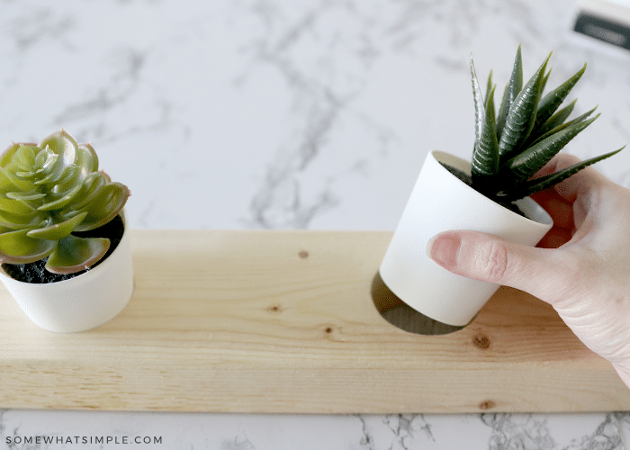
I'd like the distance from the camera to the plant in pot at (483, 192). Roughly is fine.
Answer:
Its depth is about 32 cm.
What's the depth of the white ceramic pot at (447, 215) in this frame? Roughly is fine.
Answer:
Approximately 32 cm.
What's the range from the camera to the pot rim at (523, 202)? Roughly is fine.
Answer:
About 33 cm from the camera.
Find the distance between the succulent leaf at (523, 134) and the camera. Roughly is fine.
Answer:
It's roughly 31 cm from the lens.
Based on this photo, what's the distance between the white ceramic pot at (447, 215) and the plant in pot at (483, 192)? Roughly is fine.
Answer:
Somewhere around 2 cm.
